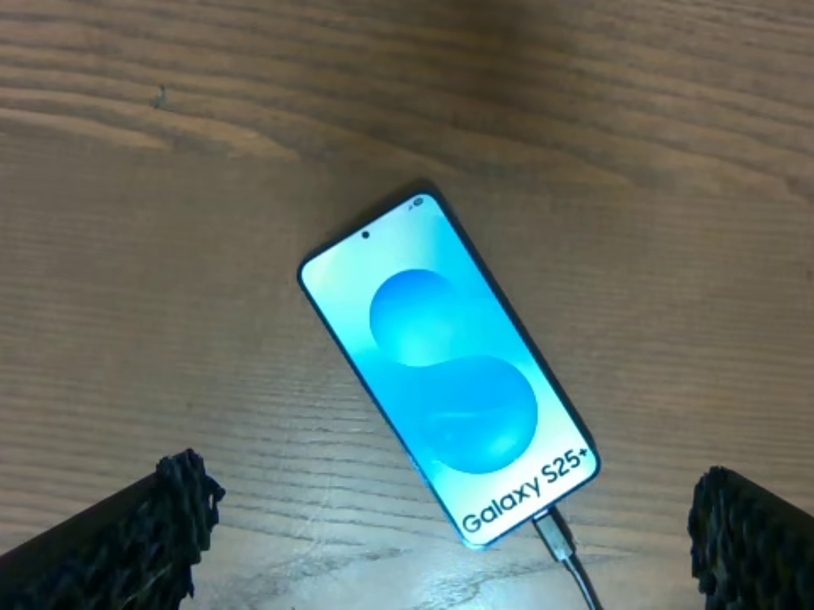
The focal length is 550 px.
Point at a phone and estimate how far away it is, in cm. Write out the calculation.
Pixel: (407, 299)
Edge pixels: (360, 222), (541, 512)
Size in the image = √((541 − 360)² + (512 − 222)²) = 342 px
Real size ≈ 15.7 cm
Depth = focal length × real size / size in the image = 550 × 15.7 / 342 = 25.2 cm
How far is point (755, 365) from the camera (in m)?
0.271
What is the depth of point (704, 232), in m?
0.270
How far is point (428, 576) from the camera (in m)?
0.260
